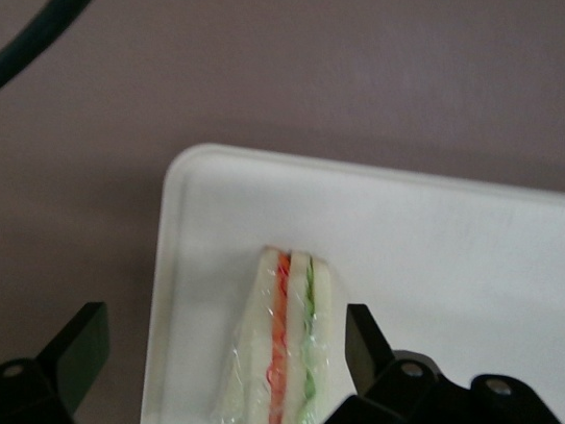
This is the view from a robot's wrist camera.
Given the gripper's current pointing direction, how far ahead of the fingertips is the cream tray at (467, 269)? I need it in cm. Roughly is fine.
10 cm
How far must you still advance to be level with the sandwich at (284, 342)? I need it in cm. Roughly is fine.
7 cm
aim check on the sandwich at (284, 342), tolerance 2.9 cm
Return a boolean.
false
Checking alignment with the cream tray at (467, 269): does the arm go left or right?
right
